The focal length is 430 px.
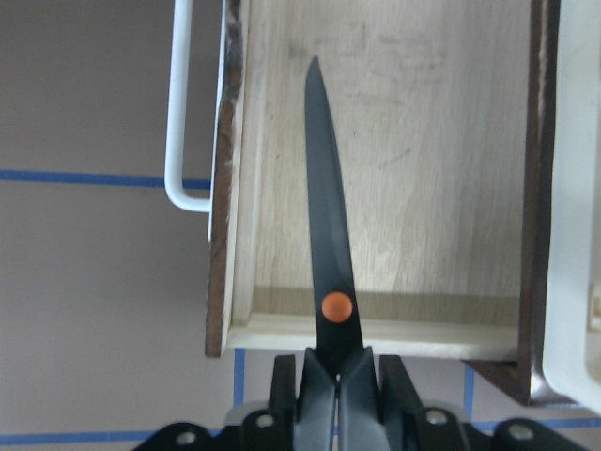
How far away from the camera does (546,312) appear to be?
23.1cm

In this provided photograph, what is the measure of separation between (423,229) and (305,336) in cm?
11.6

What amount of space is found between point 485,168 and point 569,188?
0.097 metres

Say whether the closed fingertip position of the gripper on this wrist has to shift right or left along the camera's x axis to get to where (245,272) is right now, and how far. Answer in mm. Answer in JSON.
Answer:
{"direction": "left", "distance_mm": 49}

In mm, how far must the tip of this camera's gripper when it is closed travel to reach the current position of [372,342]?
112

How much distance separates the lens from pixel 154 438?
0.105 m

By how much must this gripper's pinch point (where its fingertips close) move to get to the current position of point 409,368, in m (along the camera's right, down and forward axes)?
(0.096, 0.090, 0.286)

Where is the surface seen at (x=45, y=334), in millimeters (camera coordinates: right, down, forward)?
(-241, 103, 403)

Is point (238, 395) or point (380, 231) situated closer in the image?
point (380, 231)

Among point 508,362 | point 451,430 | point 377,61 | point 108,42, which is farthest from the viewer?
point 108,42

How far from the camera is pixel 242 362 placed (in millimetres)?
426

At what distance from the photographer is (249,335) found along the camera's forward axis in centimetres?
26.0

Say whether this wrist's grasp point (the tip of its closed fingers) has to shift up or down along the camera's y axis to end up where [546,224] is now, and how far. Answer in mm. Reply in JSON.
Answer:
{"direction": "up", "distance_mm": 59}

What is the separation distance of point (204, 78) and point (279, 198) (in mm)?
175

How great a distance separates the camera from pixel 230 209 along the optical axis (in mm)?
241

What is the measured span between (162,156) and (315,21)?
193mm

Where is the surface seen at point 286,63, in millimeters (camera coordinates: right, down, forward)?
(-13, -113, 304)

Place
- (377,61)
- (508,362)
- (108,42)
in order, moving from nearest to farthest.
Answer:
(508,362) → (377,61) → (108,42)

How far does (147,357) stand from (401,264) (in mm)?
262

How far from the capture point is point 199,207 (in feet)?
0.878

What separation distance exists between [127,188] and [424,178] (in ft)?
0.884

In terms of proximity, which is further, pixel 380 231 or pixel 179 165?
pixel 380 231

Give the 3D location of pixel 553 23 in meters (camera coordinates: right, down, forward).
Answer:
(0.128, -0.104, 0.223)

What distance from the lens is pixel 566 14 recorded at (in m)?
0.219

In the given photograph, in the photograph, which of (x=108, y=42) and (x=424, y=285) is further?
(x=108, y=42)

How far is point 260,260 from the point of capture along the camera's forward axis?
1.014ft

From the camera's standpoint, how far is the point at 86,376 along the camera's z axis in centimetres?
40.9
